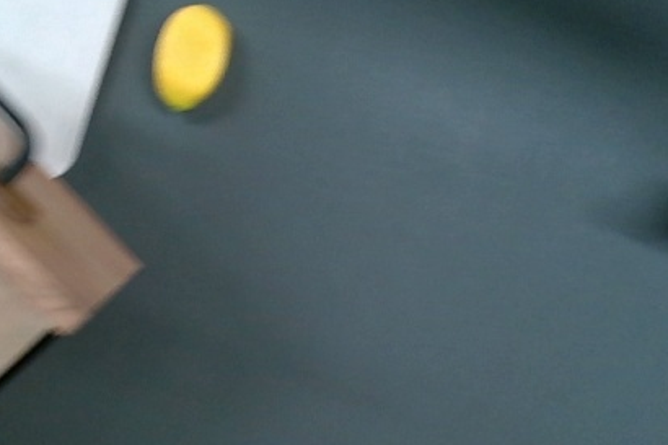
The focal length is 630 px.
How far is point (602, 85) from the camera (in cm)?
54.4
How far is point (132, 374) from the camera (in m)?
0.608
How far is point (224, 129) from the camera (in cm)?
55.5
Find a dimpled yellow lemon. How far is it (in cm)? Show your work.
Location: (196, 39)
Endpoints: (182, 112), (200, 5)
Size in the image = sqrt((200 - 182)^2 + (112 - 5)^2) = 109 px
Actual size ≈ 8.4 cm
Distance from the camera = focal length * actual size / size in the image = 630 * 8.4 / 109 = 48.6 cm
